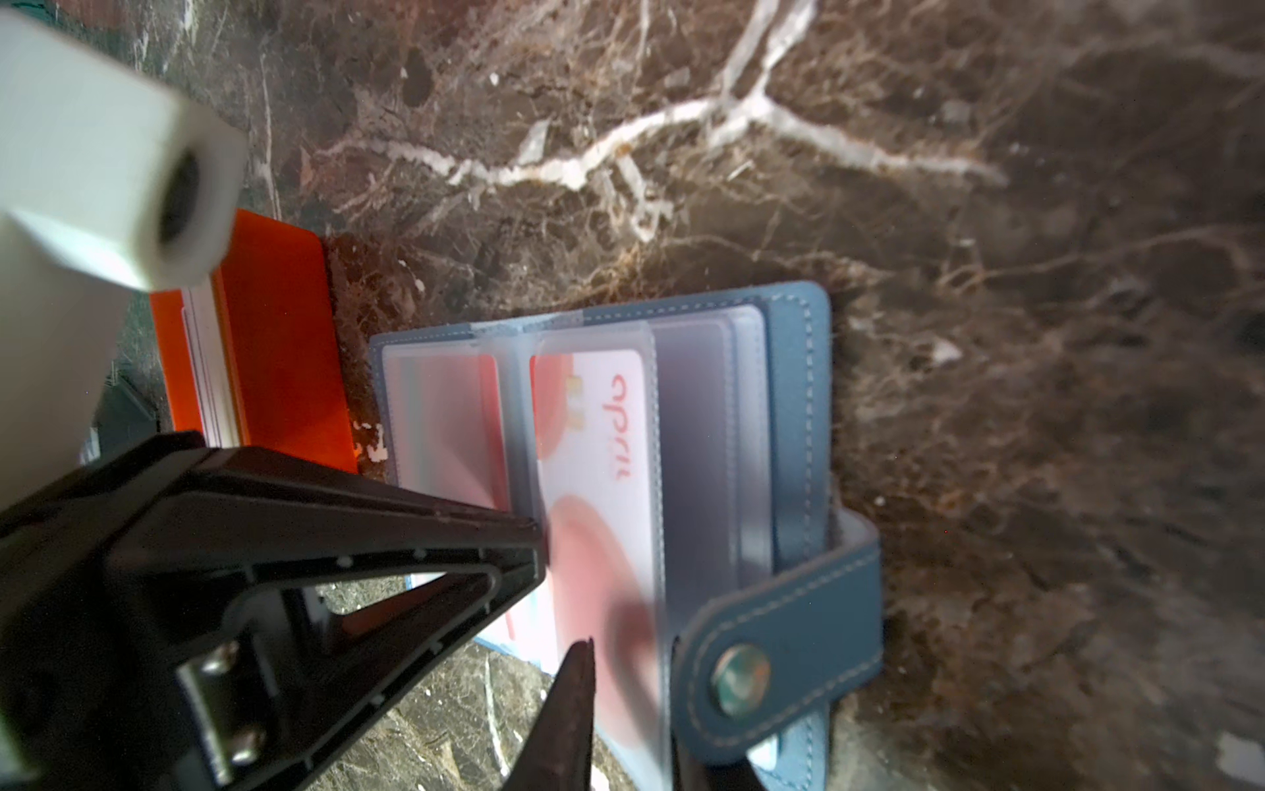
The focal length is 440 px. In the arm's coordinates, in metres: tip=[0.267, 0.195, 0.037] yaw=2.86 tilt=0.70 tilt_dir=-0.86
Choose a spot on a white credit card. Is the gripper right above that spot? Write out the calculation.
White credit card: pixel (601, 439)
Where the gripper would land: (623, 663)
Gap right in the image ~ -0.008 m
Gap up in the image ~ 0.045 m
Image right, in the arm's axes = (cos(yaw), sin(yaw)) = (cos(2.86), sin(2.86)) = (-0.961, 0.278)
Image up, in the arm's axes = (-sin(yaw), cos(yaw)) = (-0.278, -0.961)
Move = gap right * image right + gap up * image up = -0.008 * (-0.961, 0.278) + 0.045 * (-0.278, -0.961) = (-0.005, -0.045) m
Goal = tip + move = (0.267, 0.195) + (-0.005, -0.045) = (0.262, 0.150) m
Length of the move = sqrt((-0.005)**2 + (-0.045)**2) = 0.045 m
Lined up (within 0.02 m)? 0.045 >= 0.02, so no
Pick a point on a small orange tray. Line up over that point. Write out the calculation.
Small orange tray: pixel (275, 344)
Where the gripper would land: (623, 663)
Gap right in the image ~ -0.158 m
Gap up in the image ~ 0.066 m
Image right, in the arm's axes = (cos(yaw), sin(yaw)) = (cos(2.86), sin(2.86)) = (-0.961, 0.278)
Image up, in the arm's axes = (-sin(yaw), cos(yaw)) = (-0.278, -0.961)
Move = gap right * image right + gap up * image up = -0.158 * (-0.961, 0.278) + 0.066 * (-0.278, -0.961) = (0.133, -0.107) m
Goal = tip + move = (0.267, 0.195) + (0.133, -0.107) = (0.400, 0.088) m
Length of the move = sqrt(0.133**2 + (-0.107)**2) = 0.171 m
Lined up before the move (within 0.02 m)? 0.171 >= 0.02, so no
